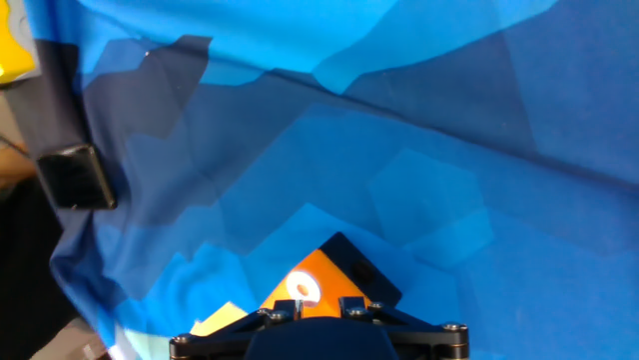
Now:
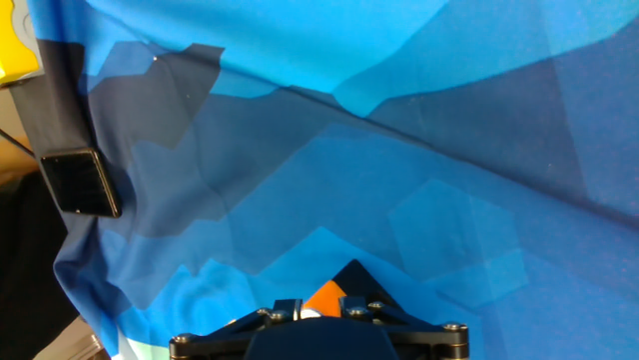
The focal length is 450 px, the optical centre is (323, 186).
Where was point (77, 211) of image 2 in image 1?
[74, 206]
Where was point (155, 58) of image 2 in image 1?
[147, 53]
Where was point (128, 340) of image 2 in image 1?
[125, 332]
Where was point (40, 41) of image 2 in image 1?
[37, 41]
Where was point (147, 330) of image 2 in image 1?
[143, 321]
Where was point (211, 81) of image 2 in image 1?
[200, 71]
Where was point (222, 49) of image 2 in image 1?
[210, 39]
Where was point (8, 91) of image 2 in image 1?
[3, 93]
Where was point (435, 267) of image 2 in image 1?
[411, 232]
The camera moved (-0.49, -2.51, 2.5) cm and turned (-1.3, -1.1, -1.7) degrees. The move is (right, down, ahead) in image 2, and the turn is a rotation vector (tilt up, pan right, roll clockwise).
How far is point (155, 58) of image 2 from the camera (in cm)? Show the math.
In image 1: (147, 53)
Lens distortion: small
Without the rotation = (147, 53) rotated by (1.3, 1.1, 1.7) degrees = (160, 38)
Shift in y = 38 - 58 = -20 px
Pixels from centre = 38 - 186 = -148 px
Depth = (focal length · move down - pixels from centre · move ahead) / shift = (450 · (-2.51) - (-148) · 2.5) / (-20) = (-1129.5 - (-370)) / (-20) = -759.5 / (-20) = 38.0 cm
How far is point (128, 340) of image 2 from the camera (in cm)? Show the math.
In image 1: (125, 332)
Lens distortion: small
Without the rotation = (125, 332) rotated by (1.3, 1.1, 1.7) degrees = (133, 314)
Shift in y = 314 - 340 = -26 px
Pixels from centre = 314 - 186 = 128 px
Depth = (focal length · move down - pixels from centre · move ahead) / shift = (450 · (-2.51) - 128 · 2.5) / (-26) = (-1129.5 - 320) / (-26) = -1449.5 / (-26) = 55.8 cm
